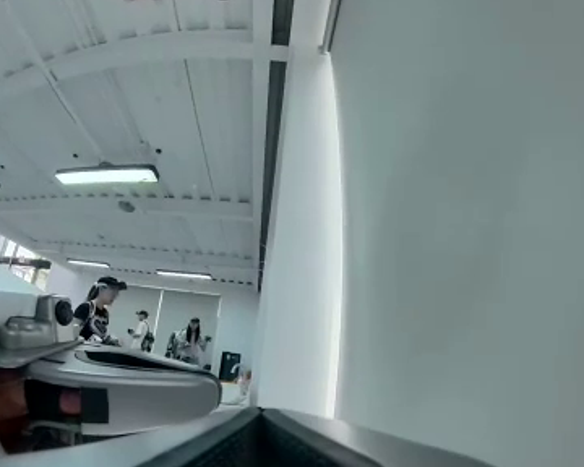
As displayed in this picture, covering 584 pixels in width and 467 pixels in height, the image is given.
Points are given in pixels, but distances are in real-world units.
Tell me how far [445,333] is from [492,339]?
0.06 m

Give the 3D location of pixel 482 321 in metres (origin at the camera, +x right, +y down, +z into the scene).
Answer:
(0.169, 0.069, 0.179)

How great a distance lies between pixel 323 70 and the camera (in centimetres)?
104.7

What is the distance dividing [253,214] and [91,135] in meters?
1.83

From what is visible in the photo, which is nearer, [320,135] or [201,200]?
[320,135]

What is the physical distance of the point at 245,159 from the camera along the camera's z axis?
7.402 feet

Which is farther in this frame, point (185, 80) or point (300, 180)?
point (185, 80)

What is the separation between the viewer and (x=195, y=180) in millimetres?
2522

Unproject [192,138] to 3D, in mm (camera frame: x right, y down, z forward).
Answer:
(-840, -848, 2018)

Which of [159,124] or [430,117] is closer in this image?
[430,117]

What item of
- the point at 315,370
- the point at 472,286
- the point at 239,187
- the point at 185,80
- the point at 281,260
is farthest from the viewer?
the point at 239,187

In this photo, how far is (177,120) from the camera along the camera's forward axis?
1.85m

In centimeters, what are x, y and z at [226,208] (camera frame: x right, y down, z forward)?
(-75.6, -30.5, 281.1)

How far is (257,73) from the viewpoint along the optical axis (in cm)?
136.4

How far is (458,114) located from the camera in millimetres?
246

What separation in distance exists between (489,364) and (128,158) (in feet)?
9.25

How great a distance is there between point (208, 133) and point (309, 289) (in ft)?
6.07

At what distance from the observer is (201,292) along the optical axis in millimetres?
4140

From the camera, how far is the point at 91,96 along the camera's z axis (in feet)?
4.98

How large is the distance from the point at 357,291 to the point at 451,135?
0.33 m

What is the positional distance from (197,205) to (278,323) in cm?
255.2

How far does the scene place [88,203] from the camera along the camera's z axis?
8.907 ft

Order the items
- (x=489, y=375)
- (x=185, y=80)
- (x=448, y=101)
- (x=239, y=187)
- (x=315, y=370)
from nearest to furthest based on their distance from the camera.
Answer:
(x=489, y=375) → (x=448, y=101) → (x=315, y=370) → (x=185, y=80) → (x=239, y=187)
